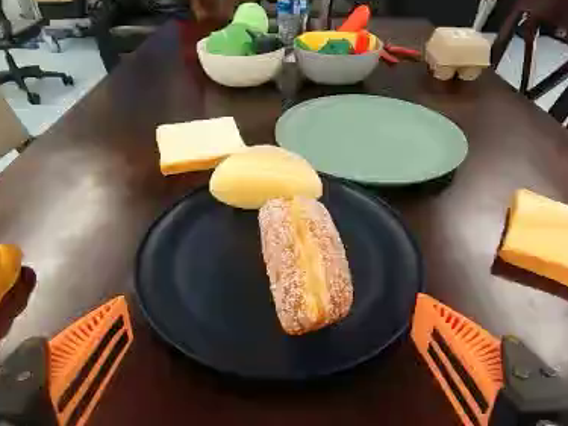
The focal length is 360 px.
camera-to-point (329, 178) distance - 42.1 centimetres
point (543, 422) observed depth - 10.6 centimetres
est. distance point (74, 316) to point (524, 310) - 36.9 centimetres
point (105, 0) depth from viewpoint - 246.5 centimetres
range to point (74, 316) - 28.5 centimetres
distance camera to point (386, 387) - 24.5 centimetres
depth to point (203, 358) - 24.2 centimetres
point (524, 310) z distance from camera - 29.8 centimetres
